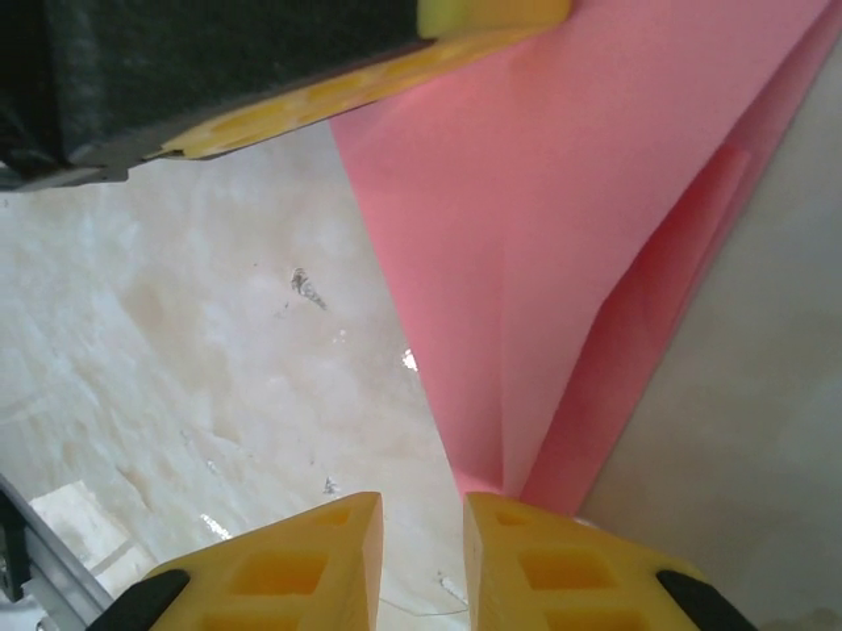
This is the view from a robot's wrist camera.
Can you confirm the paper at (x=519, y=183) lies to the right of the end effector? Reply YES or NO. YES
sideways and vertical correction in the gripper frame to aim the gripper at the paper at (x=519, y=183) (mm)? right by 16 mm / up by 55 mm
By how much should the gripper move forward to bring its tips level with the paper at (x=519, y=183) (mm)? approximately 22 mm
